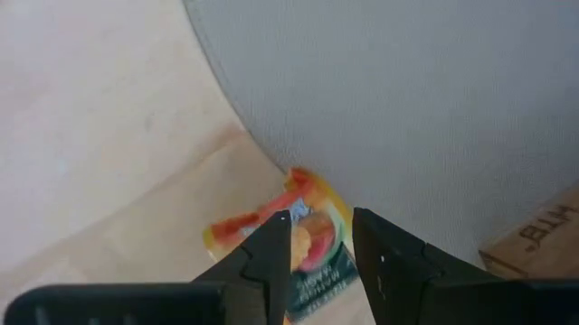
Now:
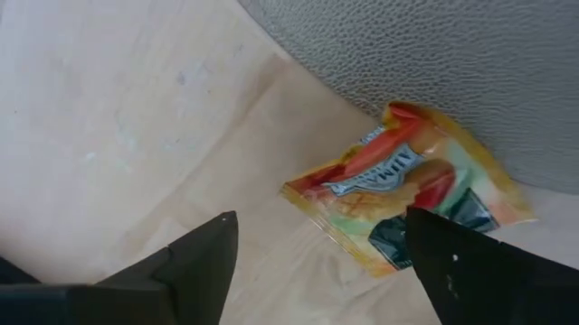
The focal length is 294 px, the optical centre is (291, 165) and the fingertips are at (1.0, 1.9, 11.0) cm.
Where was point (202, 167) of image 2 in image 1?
[133, 206]
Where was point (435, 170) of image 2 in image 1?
[321, 222]
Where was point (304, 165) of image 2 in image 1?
[224, 215]
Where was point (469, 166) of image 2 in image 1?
[340, 222]
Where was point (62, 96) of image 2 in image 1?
out of view
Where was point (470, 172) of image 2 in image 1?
[342, 228]
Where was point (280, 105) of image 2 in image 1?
[226, 161]
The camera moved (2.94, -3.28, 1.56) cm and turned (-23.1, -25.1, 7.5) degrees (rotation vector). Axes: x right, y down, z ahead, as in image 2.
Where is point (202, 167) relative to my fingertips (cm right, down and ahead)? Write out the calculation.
Match in image 1: (133, 206)
Lens distortion: small
Without the rotation = (133, 206) rotated by (23.1, 25.1, -7.5) degrees = (273, 97)
Disparity in x = 273 - 202 = 71 px
Pixels from centre = 273 - 291 = -18 px
Depth = (focal length * move right - pixels from centre * move ahead) / disparity = (294 * 2.94 - (-18) * 1.56) / 71 = (864.36 - (-28.08)) / 71 = 892.44 / 71 = 12.6 cm
Right of the camera = (x - centre x) * depth / focal length = (202 - 291) * 12.6 / 294 = -3.8 cm
Down from the camera = (y - centre y) * depth / focal length = (167 - 165) * 12.6 / 294 = 0.1 cm
Offset = (right, down, depth) - fingertips = (-3.8, 0.1, 12.6) - (1.0, 1.9, 11.0) = (-4.8, -1.8, 1.6) cm
Between the fingers? no
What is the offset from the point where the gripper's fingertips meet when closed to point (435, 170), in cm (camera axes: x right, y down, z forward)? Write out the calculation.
Match in image 1: (321, 222)
Lens distortion: small
Without the rotation = (321, 222) rotated by (23.1, 25.1, -7.5) degrees = (470, 84)
Disparity in y = 84 - 170 = -86 px
Pixels from centre = 84 - 165 = -81 px
Depth = (focal length * move down - pixels from centre * move ahead) / disparity = (294 * (-3.28) - (-81) * 1.56) / (-86) = (-964.32 - (-126.36)) / (-86) = -837.96 / (-86) = 9.7 cm
Right of the camera = (x - centre x) * depth / focal length = (435 - 291) * 9.7 / 294 = 4.8 cm
Down from the camera = (y - centre y) * depth / focal length = (170 - 165) * 9.7 / 294 = 0.2 cm
Offset = (right, down, depth) - fingertips = (4.8, 0.2, 9.7) - (1.0, 1.9, 11.0) = (3.8, -1.7, -1.3) cm
Between the fingers? no
